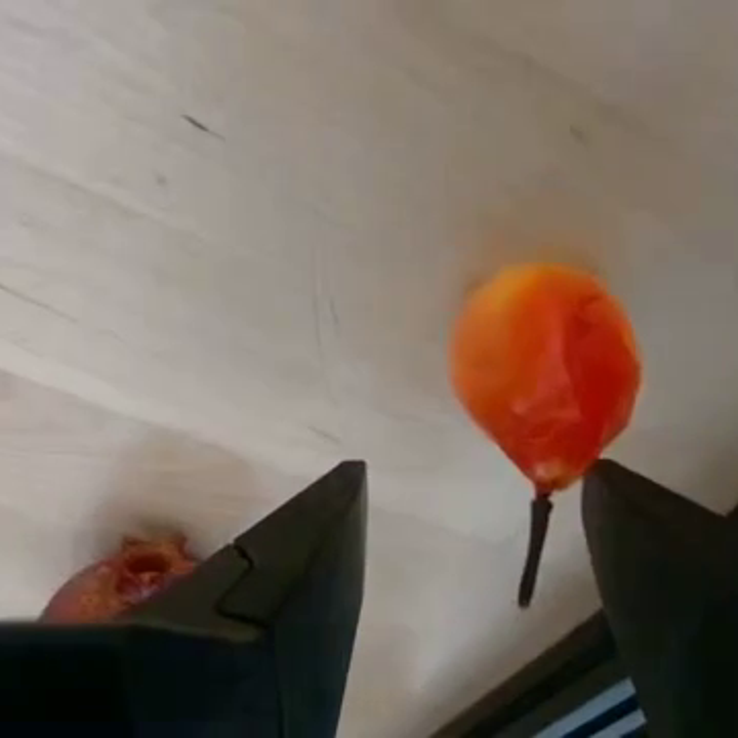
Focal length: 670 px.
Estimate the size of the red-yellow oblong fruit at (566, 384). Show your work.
Actual size: about 3.1 cm
Endpoints: (481, 288), (613, 437)
Apparent size = sqrt((613 - 481)^2 + (437 - 288)^2) = 199 px
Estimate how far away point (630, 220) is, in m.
0.101
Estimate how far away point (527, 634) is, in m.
0.180
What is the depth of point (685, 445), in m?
0.130
